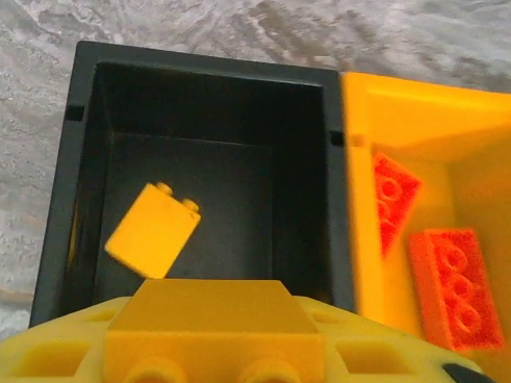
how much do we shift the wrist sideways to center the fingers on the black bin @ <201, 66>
left 0.005m

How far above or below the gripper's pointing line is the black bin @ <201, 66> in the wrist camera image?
up 0.035m

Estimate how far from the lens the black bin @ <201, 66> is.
0.180m

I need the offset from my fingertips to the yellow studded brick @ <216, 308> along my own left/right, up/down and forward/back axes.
right 0.001m, then up 0.024m, then back 0.021m

